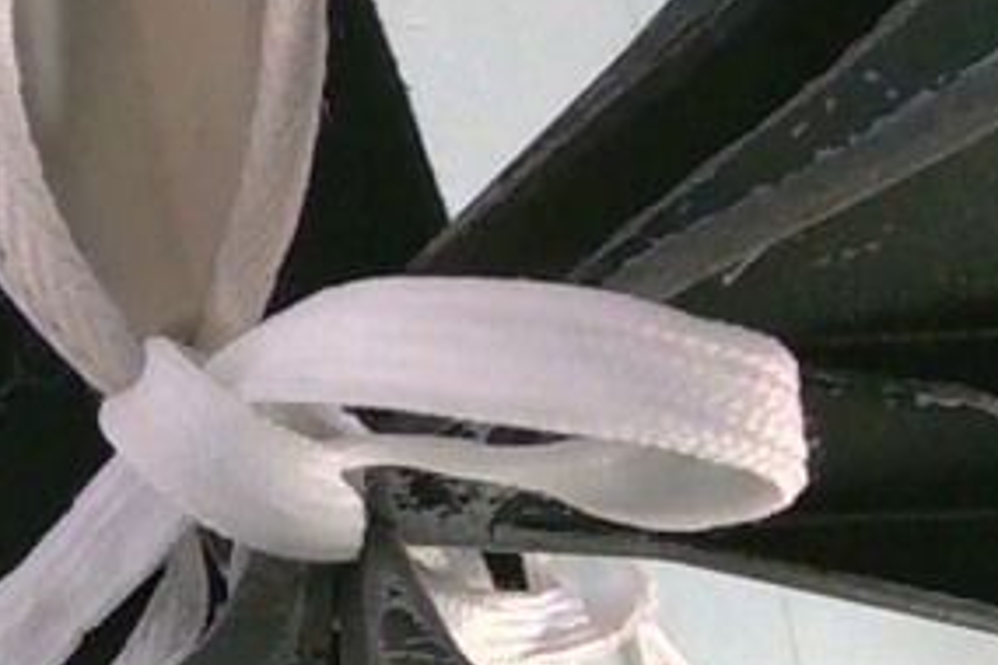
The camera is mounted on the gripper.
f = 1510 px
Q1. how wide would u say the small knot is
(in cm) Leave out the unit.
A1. 1.0

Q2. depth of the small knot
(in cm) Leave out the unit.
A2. 12.1

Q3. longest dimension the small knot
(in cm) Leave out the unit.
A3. 2.4

